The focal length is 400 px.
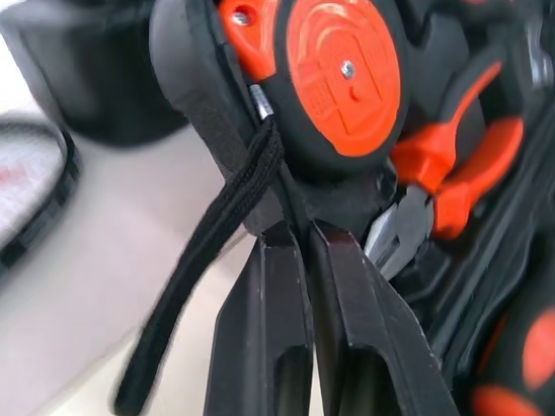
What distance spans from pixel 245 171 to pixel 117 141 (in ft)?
0.856

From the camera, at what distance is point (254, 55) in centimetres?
8.7

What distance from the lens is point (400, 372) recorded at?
2.23 inches

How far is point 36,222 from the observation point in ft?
0.795

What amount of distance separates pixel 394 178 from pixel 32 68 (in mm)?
303

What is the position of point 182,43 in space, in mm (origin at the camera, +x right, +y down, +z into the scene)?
(-19, -34, 82)

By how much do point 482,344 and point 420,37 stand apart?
107 millimetres

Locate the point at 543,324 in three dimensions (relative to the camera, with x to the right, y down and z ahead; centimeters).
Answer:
(8.9, 3.9, 13.4)

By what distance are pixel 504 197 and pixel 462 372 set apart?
0.236ft

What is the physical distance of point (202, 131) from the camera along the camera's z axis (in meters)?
0.092

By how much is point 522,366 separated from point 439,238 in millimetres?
49

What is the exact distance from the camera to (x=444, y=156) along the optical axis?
141mm

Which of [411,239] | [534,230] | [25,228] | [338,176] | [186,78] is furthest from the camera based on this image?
[25,228]

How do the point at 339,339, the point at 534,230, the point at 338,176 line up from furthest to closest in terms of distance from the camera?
the point at 534,230 → the point at 338,176 → the point at 339,339

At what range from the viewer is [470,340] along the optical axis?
0.448 ft

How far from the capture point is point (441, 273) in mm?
141

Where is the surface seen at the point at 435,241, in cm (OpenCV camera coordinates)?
(5.8, 1.2, 14.8)

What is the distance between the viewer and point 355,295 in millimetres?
67

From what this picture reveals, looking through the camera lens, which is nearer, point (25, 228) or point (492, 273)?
point (492, 273)

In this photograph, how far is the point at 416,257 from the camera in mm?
139

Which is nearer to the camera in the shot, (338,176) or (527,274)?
(338,176)

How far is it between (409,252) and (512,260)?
0.162 ft

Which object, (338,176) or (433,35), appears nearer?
(338,176)
